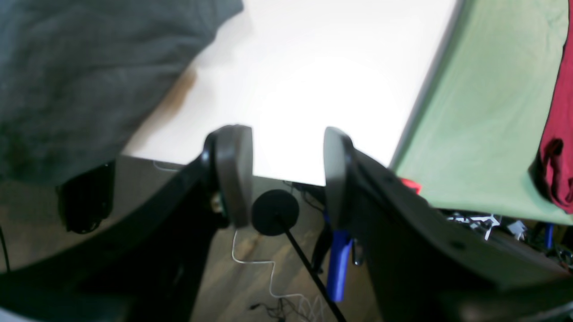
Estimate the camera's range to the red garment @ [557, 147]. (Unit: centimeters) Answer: 31.2 cm.
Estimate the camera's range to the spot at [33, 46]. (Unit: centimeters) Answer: 11.8 cm.
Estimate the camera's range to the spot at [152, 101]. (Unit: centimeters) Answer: 14.2 cm.
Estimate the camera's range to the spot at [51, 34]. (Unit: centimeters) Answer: 11.9 cm.
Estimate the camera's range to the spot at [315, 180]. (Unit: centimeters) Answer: 20.4 cm.
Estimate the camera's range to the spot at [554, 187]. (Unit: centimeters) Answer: 31.7 cm.
